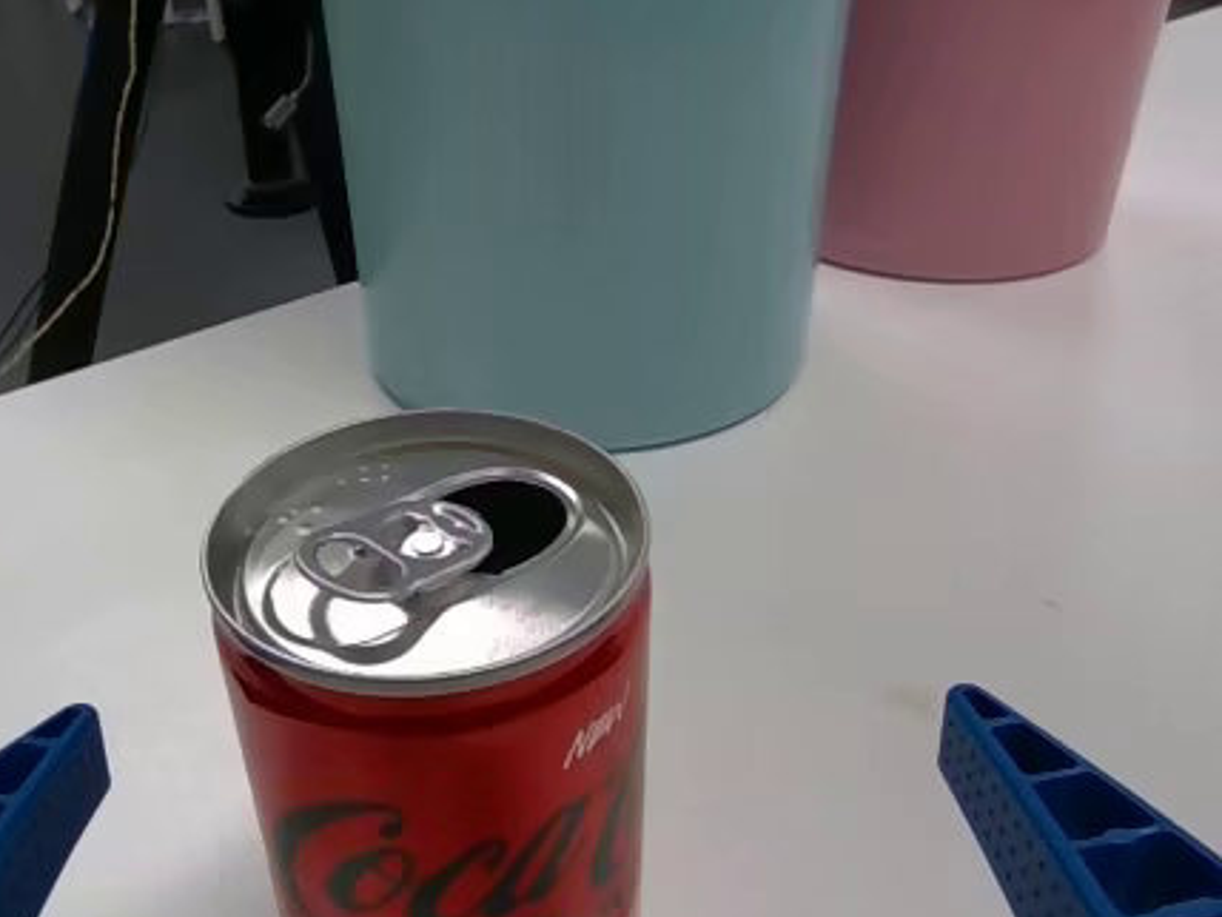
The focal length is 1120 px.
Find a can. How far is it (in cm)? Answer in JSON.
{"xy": [440, 793], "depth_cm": 11.8}
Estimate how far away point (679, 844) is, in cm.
21.1
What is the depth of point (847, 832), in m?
0.21
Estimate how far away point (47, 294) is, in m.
0.69
